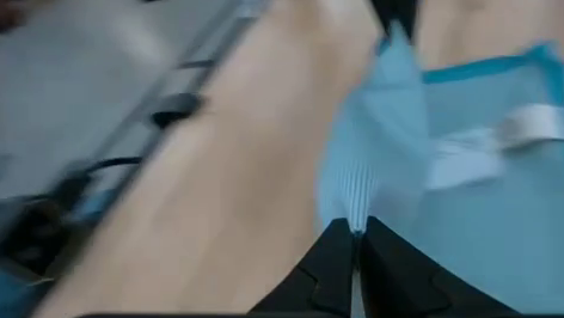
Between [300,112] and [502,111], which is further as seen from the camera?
[300,112]

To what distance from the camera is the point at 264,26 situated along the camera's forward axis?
42.5 centimetres

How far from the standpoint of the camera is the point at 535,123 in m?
0.195

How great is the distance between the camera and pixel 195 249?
244 millimetres

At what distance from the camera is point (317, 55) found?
1.123 feet

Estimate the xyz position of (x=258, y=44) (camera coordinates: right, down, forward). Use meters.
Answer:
(-0.023, -0.116, 0.401)

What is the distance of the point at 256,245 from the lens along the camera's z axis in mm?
226

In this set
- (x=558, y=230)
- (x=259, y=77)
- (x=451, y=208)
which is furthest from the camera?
(x=259, y=77)

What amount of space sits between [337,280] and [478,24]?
0.285m

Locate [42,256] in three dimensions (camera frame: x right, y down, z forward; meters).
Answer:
(-0.155, 0.063, 0.262)

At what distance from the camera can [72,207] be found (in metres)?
0.283

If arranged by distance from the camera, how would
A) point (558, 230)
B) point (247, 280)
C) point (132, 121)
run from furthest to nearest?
point (132, 121) → point (247, 280) → point (558, 230)

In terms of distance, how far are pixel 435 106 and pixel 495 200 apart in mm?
80

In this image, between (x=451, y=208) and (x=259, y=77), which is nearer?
(x=451, y=208)

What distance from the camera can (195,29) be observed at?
502 millimetres

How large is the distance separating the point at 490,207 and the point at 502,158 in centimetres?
3.2

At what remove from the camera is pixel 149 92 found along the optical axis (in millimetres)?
427

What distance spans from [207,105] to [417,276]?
312 mm

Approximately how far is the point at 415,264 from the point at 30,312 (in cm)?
28.1

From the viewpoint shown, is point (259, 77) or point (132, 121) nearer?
point (259, 77)

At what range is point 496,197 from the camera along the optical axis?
184 millimetres

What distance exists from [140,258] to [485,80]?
252mm

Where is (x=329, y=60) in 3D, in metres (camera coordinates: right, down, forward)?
(0.041, -0.084, 0.330)
